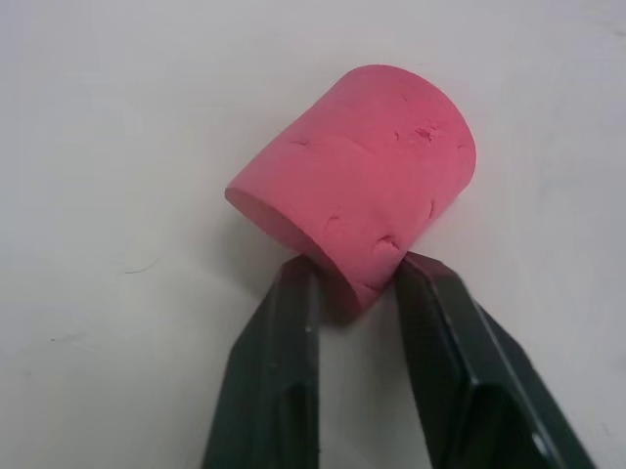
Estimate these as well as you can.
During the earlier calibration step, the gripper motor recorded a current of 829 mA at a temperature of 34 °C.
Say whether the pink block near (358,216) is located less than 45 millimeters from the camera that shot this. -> no
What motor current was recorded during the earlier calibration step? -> 829 mA
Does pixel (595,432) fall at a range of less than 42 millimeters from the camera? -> no
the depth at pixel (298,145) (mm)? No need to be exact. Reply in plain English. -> The camera is 88 millimeters from pixel (298,145).
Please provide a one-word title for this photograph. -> Manipulation
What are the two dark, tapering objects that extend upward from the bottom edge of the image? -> The gripper's fingers
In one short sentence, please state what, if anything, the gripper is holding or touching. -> The gripper appears to be touching a pink cylindrical object with its fingertips.
